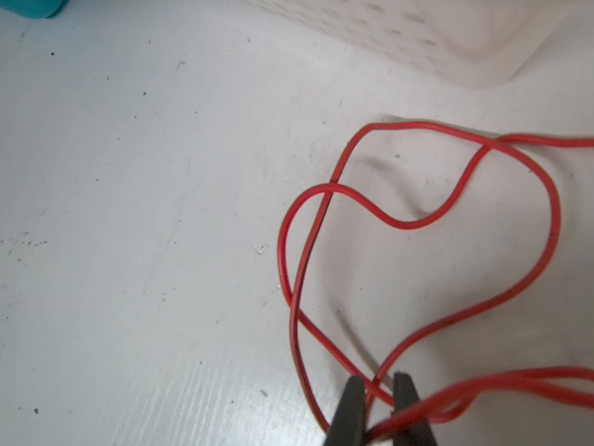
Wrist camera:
Q1. The point at (529, 302) is less than 5 centimetres from camera, true? (Y/N)
A1. N

Q2. Not the pixel distance, the real one: how far is the point at (303, 349) from the point at (529, 302) in cm?
A2. 9 centimetres

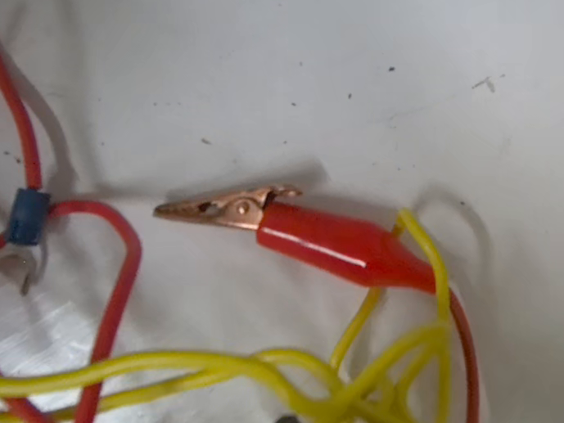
Q3. The point at (93, 305) is less than 20 centimetres from camera, true? (Y/N)
A3. Y

Q4. Not the pixel distance, the real one: how far is the point at (511, 321) from the point at (59, 175) in cm?
A4. 11 centimetres

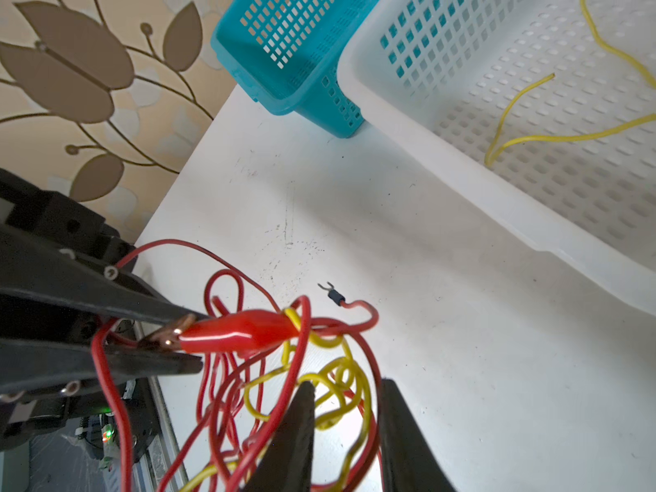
Q5. The point at (185, 89) is less than 30 centimetres from camera, true? (Y/N)
A5. N

Q6. Not the pixel distance, the real one: how far is the point at (612, 371) from the point at (76, 275) in cm?
A6. 28 centimetres

